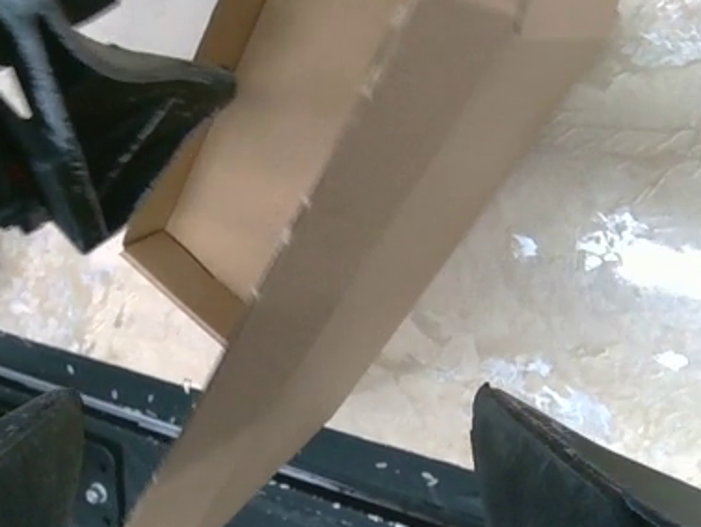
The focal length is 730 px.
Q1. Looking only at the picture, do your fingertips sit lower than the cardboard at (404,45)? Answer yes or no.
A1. Yes.

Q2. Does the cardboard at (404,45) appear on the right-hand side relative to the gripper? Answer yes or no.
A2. Yes.

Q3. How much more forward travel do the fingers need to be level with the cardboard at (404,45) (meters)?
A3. 0.016 m.

